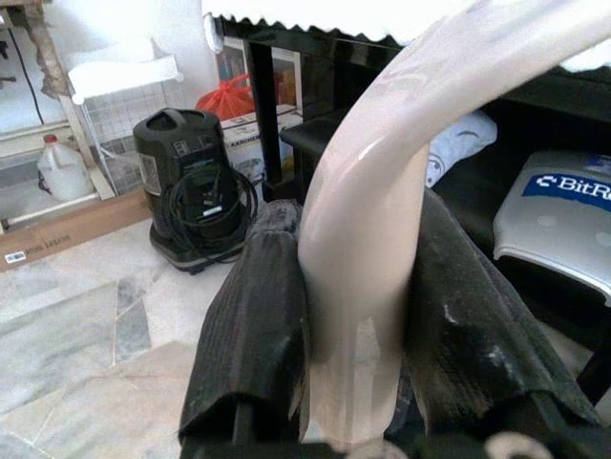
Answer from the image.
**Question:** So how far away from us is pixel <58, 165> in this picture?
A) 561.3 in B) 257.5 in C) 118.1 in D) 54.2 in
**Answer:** D

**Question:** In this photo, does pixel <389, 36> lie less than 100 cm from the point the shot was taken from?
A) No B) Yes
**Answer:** B

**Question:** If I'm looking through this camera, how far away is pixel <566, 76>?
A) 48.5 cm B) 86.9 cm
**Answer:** A

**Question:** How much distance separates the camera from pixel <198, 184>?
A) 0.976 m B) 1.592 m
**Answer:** A

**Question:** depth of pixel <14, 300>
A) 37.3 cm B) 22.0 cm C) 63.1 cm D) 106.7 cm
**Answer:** D

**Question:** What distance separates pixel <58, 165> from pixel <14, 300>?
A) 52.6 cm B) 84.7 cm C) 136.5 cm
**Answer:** A

